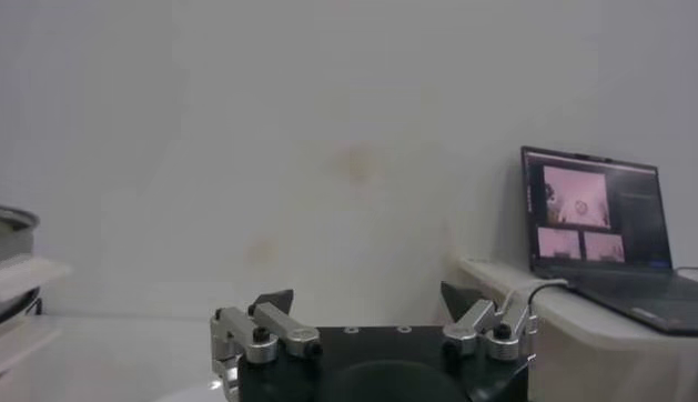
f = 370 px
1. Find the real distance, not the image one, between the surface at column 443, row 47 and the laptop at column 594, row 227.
~482mm
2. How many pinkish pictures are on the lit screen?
Three pictures
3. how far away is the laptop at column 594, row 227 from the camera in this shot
~747mm
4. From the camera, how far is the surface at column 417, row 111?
~720mm
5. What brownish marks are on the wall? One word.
Stains
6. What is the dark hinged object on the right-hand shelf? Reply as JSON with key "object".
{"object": "laptop"}
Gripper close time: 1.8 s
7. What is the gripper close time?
1.8 s
